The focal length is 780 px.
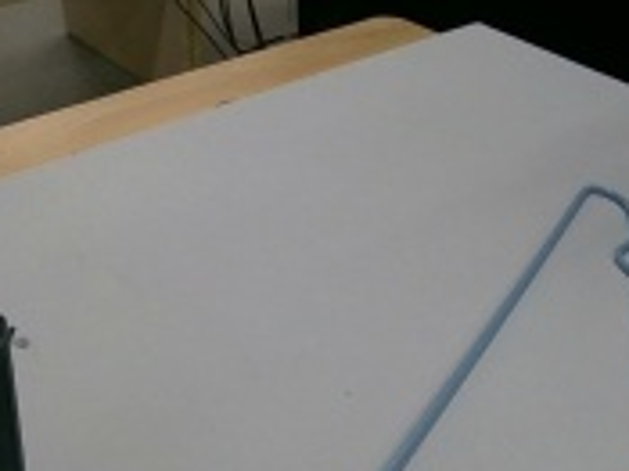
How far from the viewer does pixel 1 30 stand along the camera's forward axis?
211.5cm

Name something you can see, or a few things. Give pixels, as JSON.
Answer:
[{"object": "hanger", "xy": [422, 429]}]

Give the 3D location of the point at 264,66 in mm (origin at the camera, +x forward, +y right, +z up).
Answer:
(649, -42, 136)

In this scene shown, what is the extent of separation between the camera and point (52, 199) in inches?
17.42

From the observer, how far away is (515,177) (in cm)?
49.3

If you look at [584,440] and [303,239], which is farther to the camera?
[303,239]

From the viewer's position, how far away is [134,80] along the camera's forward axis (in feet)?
6.271

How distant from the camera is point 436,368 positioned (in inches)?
13.83

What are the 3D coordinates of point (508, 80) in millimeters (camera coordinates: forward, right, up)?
(611, 147, 116)

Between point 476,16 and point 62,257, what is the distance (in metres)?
0.978

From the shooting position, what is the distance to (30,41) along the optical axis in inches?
81.45

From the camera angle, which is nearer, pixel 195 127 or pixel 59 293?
pixel 59 293

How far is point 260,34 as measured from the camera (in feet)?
6.169

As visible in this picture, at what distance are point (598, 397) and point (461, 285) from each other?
90 mm

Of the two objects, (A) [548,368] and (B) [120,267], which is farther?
(B) [120,267]

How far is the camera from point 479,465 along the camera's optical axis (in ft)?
1.011

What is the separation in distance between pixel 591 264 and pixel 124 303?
0.247m

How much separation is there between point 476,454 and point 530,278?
12.6cm
